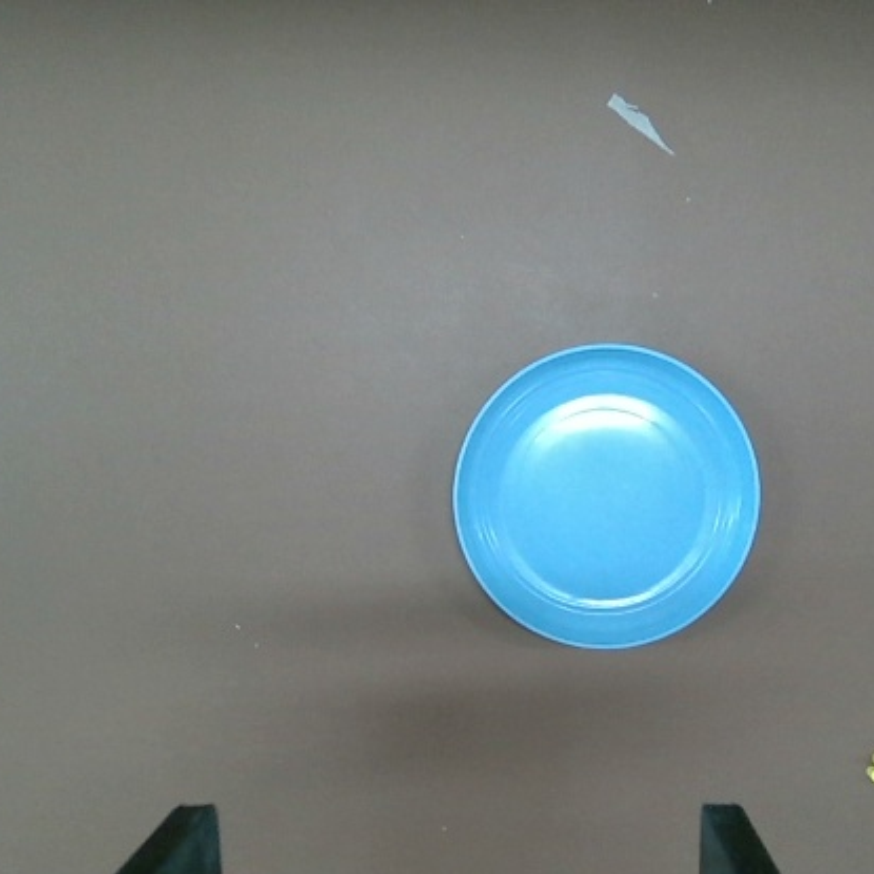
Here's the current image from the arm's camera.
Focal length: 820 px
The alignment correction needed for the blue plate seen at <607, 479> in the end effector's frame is 72 mm to the right and 52 mm up.
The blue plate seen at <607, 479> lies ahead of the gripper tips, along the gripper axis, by 388 mm.
